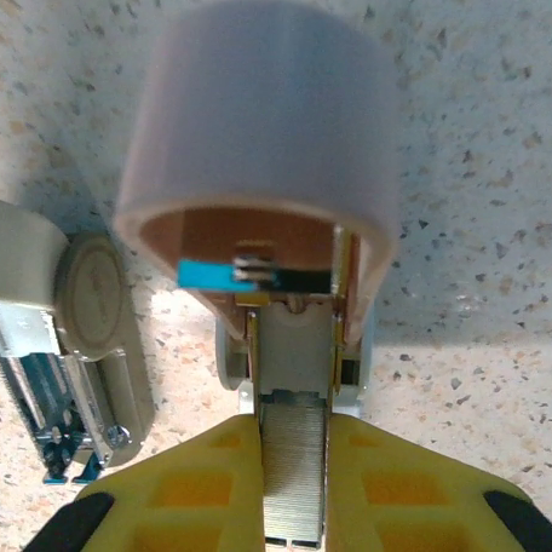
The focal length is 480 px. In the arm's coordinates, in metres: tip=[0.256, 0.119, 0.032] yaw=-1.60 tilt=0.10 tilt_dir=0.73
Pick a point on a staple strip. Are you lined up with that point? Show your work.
Staple strip: at (293, 456)
Going straight down, the gripper lands at: (295, 442)
Gap right in the image ≈ 0.000 m
Gap up in the image ≈ -0.002 m
Image right, in the arm's axes = (cos(yaw), sin(yaw)) = (cos(-1.60), sin(-1.60)) = (-0.029, -1.000)
Image up, in the arm's axes = (-sin(yaw), cos(yaw)) = (1.000, -0.029)
Move = gap right × image right + gap up × image up = 0.000 × (-0.029, -1.000) + (-0.002) × (1.000, -0.029) = (-0.002, 0.000) m
Target = tip + move = (0.256, 0.119) + (-0.002, 0.000) = (0.254, 0.119) m
Length of the move = √((-0.002)² + 0.000²) = 0.002 m
Lined up (within 0.02 m)? 0.002 < 0.02, so yes
